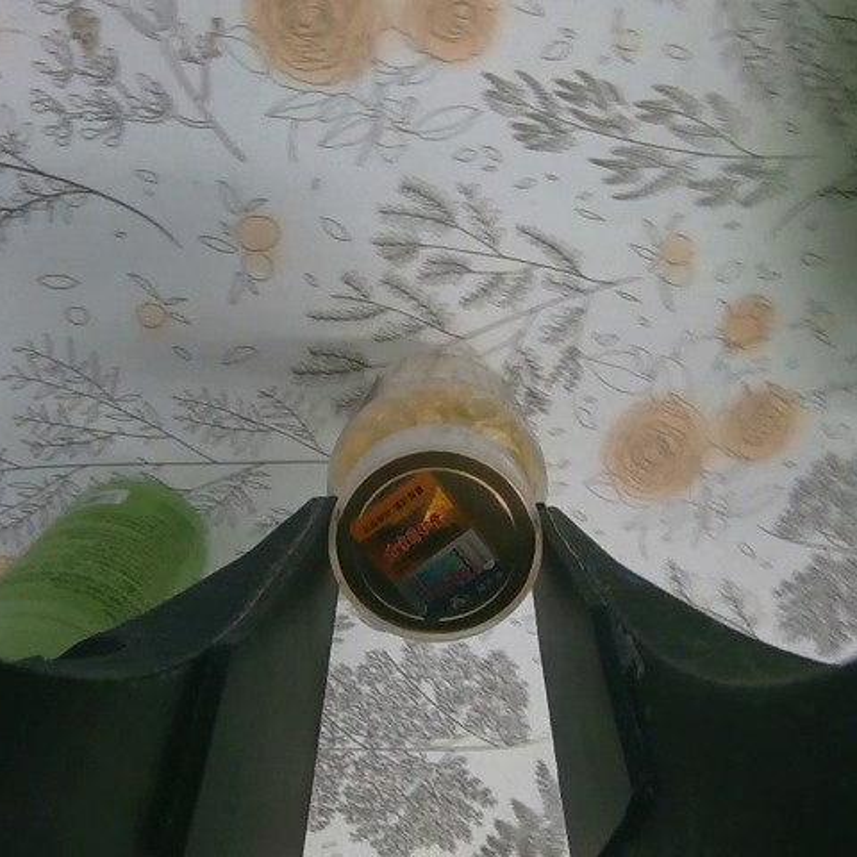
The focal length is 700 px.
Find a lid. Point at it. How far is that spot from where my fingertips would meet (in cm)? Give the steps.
Where the fingertips would meet: at (436, 519), depth ≈ 14.9 cm
Lid: at (434, 536), depth ≈ 13.0 cm
Ahead = object depth - fingertip depth = 13.0 - 14.9 = -1.9 cm
Right of the fingertips ≈ 0.0 cm
Down from the fingertips ≈ 0.1 cm
Straight-line distance = sqrt(ahead^2 + right^2 + down^2) = sqrt((-1.9)^2 + 0.0^2 + 0.1^2) = 1.9 cm
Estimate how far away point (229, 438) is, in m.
0.234
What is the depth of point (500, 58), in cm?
21.3
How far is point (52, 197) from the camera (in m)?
0.207
